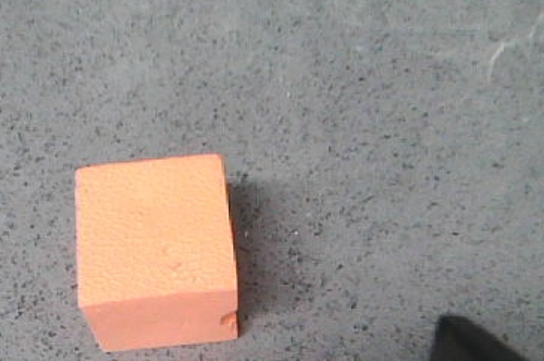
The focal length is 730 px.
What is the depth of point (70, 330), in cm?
33.1
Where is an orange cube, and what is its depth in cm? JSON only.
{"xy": [154, 230], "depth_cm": 28.4}
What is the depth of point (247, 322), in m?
0.33
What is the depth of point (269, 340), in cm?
32.4
